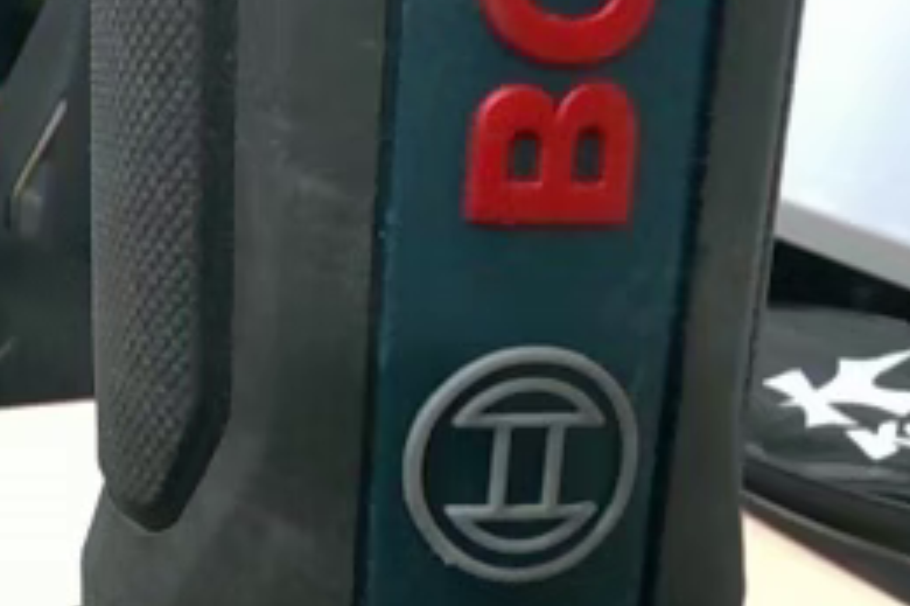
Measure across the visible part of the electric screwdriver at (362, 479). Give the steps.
Actual span ≈ 3.2 cm
Edge pixels: (104, 462), (736, 504)
Span in pixels = sqrt((736 - 104)^2 + (504 - 462)^2) = 633 px
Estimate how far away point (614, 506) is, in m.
0.07
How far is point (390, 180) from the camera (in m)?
0.06
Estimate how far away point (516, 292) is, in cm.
6.2
